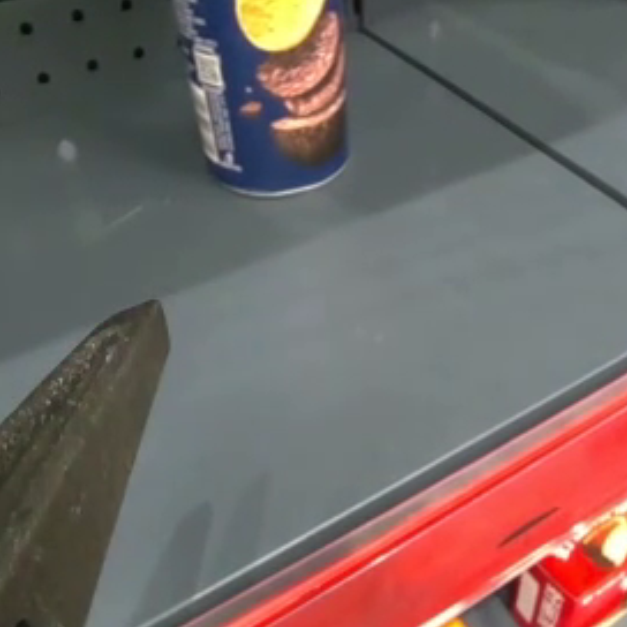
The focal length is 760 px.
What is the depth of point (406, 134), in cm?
32.2
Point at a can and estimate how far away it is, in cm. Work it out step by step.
Pixel: (257, 1)
Endpoints: (190, 75), (344, 72)
Span in the image = sqrt((344 - 190)^2 + (75 - 72)^2) = 154 px
True span: about 5.5 cm
Distance = focal length * true span / span in the image = 760 * 5.5 / 154 = 27.1 cm
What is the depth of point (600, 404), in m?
0.241
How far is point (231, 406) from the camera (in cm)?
23.0
